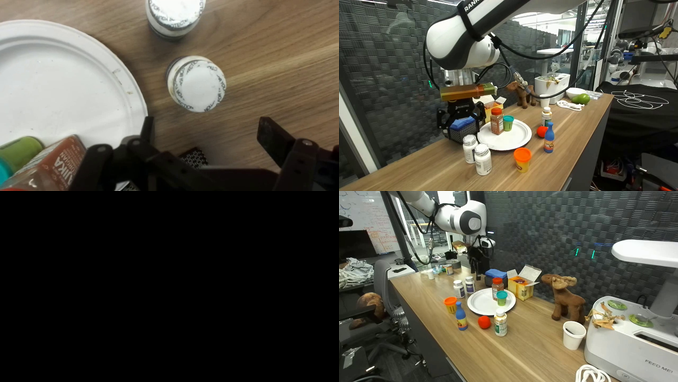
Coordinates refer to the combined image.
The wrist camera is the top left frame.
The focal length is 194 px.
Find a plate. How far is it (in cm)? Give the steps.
Location: (66, 87)
Endpoints: (73, 134), (74, 28)
Apparent span = sqrt((74 - 73)**2 + (134 - 28)**2) = 106 px
Actual span ~ 12.1 cm
Depth = focal length * actual span / apparent span = 194 * 12.1 / 106 = 22.1 cm
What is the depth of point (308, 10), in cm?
22.1
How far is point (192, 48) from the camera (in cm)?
22.1
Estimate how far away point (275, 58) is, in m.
0.230
